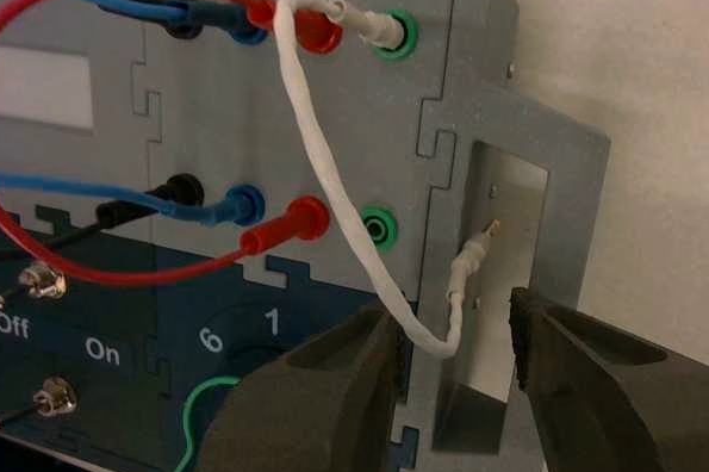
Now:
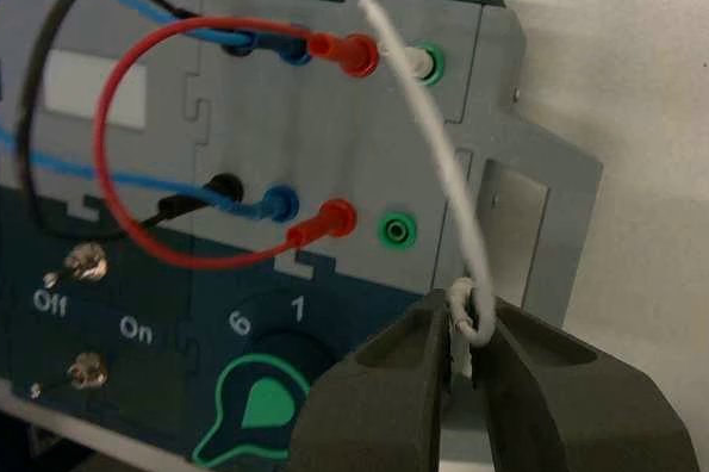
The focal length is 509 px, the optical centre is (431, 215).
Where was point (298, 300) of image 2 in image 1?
[272, 313]
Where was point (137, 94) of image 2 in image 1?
[82, 90]
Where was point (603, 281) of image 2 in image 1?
[618, 275]
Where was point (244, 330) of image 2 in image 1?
[217, 348]
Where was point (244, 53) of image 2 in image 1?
[192, 34]
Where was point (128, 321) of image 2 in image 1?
[93, 342]
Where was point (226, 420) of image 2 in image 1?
[197, 450]
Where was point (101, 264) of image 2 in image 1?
[60, 280]
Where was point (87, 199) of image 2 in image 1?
[39, 210]
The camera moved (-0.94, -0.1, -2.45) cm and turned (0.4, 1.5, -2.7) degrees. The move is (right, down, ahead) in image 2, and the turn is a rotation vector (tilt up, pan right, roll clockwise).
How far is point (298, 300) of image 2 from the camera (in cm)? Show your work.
Match in image 1: (272, 313)
Lens distortion: small
Corrected for the turn = (272, 313) rotated by (-0.4, -1.5, 2.7) degrees = (252, 310)
Disparity in x = 252 - 298 = -46 px
Pixels from centre = 252 - 431 = -179 px
Depth = (focal length * move right - pixels from centre * move ahead) / disparity = (509 * (-0.94) - (-179) * (-2.45)) / (-46) = (-478.46 - 438.55) / (-46) = -917.01 / (-46) = 19.9 cm
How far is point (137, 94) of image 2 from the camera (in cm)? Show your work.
Match in image 1: (82, 90)
Lens distortion: small
Corrected for the turn = (82, 90) rotated by (-0.4, -1.5, 2.7) degrees = (69, 75)
Disparity in x = 69 - 137 = -68 px
Pixels from centre = 69 - 431 = -362 px
Depth = (focal length * move right - pixels from centre * move ahead) / disparity = (509 * (-0.94) - (-362) * (-2.45)) / (-68) = (-478.46 - 886.9) / (-68) = -1365.36 / (-68) = 20.1 cm
